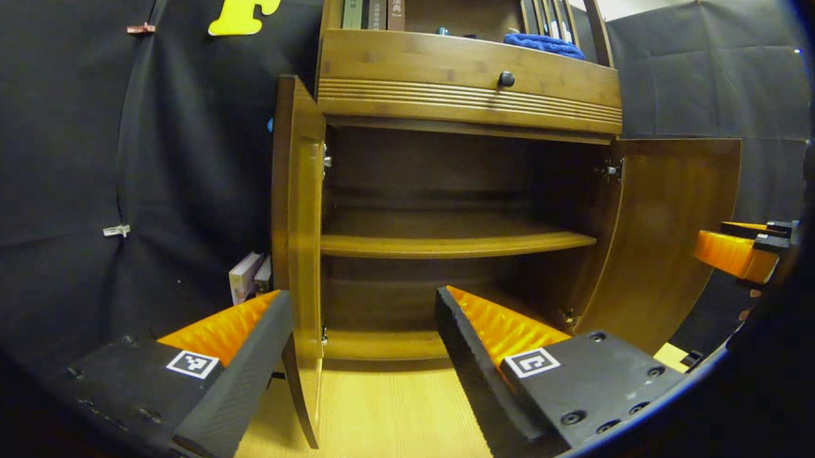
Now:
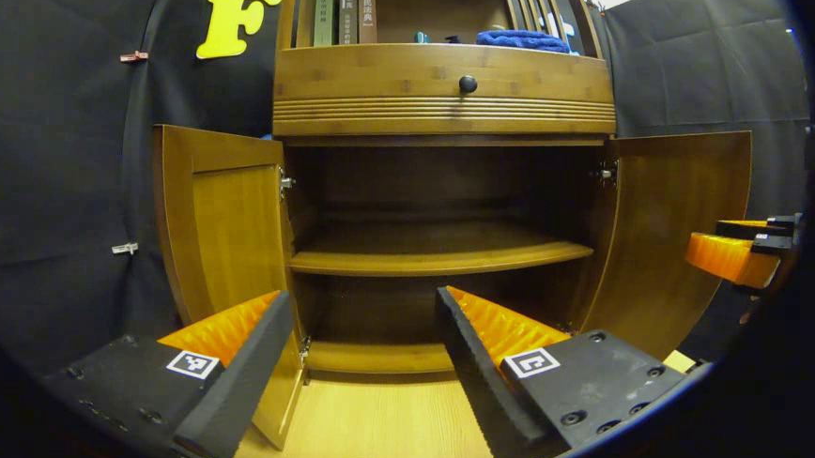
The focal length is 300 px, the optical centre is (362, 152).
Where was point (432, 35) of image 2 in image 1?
[453, 31]
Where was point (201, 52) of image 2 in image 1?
[213, 28]
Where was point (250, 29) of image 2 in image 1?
[266, 10]
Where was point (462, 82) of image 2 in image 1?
[501, 76]
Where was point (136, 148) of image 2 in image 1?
[136, 125]
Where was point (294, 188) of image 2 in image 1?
[330, 167]
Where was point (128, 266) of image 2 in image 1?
[118, 250]
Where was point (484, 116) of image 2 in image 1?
[516, 110]
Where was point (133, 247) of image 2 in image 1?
[126, 229]
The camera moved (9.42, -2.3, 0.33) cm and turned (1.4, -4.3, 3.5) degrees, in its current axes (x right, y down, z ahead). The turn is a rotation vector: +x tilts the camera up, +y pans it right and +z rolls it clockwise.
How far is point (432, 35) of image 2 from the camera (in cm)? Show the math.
Same point in image 1: (453, 31)
Lens distortion: too large to triangulate
Estimated depth ≈ 80.7 cm
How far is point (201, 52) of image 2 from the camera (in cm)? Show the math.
Same point in image 1: (213, 28)
Lens distortion: too large to triangulate
Estimated depth ≈ 84.6 cm
